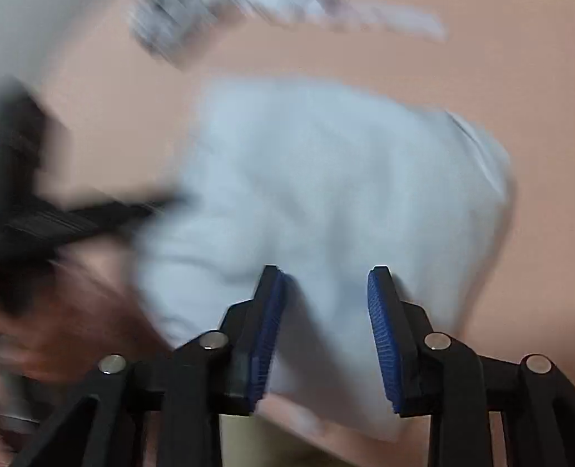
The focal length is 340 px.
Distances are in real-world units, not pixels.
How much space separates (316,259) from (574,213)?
129mm

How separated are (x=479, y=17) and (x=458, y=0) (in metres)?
0.026

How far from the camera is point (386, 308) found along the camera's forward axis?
104 millimetres

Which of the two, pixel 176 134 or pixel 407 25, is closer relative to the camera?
pixel 407 25

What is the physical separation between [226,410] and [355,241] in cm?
10.1

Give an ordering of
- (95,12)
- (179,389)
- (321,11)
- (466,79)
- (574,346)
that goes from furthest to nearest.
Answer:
(95,12) > (321,11) > (466,79) > (574,346) > (179,389)

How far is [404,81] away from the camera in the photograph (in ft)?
0.606

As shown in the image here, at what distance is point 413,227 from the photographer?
0.146 m

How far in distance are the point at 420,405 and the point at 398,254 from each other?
87 millimetres

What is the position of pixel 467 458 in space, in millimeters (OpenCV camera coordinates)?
(30, 42, 45)

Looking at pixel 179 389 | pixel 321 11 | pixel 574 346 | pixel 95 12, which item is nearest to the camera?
pixel 179 389

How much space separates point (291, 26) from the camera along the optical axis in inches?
9.78

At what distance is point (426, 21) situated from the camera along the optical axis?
0.188 meters

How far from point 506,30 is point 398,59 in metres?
0.079

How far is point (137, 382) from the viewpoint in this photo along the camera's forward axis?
0.239ft

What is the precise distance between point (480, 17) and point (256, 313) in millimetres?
226

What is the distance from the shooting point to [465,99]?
163 mm

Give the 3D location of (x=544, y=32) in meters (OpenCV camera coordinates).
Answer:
(0.162, -0.125, 0.144)

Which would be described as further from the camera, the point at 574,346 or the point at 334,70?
the point at 334,70

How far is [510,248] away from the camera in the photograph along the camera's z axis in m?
0.135

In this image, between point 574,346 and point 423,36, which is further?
point 423,36

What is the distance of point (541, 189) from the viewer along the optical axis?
0.132 metres

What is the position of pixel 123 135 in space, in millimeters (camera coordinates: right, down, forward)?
(-176, -98, 322)
